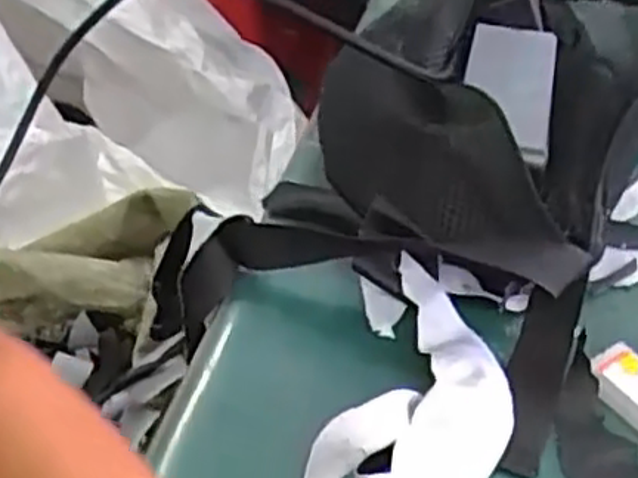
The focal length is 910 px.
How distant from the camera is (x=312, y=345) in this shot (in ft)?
1.38

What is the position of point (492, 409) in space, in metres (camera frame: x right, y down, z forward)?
(0.073, 0.072, 0.380)

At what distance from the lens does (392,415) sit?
1.185 ft

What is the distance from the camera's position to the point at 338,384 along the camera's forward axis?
1.309 ft

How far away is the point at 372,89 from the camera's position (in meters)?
0.48

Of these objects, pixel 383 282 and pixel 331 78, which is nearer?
pixel 383 282

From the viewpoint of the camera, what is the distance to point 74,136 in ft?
3.67

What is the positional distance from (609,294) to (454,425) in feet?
0.41

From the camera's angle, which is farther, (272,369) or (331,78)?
(331,78)

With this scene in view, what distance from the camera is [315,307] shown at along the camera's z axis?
43.6 cm

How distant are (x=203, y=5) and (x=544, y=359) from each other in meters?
1.01

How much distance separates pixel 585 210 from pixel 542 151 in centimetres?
3.6

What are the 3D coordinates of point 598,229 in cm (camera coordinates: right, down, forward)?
(12.4, -0.4, 40.1)

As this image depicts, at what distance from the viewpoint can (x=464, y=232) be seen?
0.42 metres

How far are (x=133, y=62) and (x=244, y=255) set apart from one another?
2.988 ft

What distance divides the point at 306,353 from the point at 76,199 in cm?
66.7

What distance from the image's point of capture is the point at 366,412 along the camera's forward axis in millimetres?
357

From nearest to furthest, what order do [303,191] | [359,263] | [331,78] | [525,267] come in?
[525,267] → [359,263] → [303,191] → [331,78]

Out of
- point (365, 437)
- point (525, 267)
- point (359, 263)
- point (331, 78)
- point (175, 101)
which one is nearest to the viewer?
point (365, 437)

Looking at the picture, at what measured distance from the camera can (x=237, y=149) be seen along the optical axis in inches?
48.15

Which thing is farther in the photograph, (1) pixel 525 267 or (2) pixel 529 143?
(2) pixel 529 143

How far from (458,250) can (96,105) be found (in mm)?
1126

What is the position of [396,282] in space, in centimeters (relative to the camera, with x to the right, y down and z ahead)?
(3.7, 2.1, 43.5)
